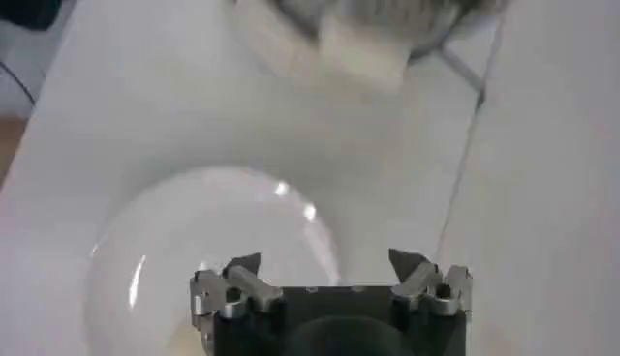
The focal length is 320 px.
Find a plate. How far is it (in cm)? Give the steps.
Pixel: (220, 214)
Edge pixels: (84, 306), (312, 204)
Size in pixels = √((312 − 84)² + (306 − 204)²) = 250 px
Physical size ≈ 29.2 cm
Depth = focal length × physical size ÷ size in pixels = 320 × 29.2 ÷ 250 = 37.4 cm
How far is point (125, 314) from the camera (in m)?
0.37
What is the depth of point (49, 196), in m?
0.35
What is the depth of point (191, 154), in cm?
40.1
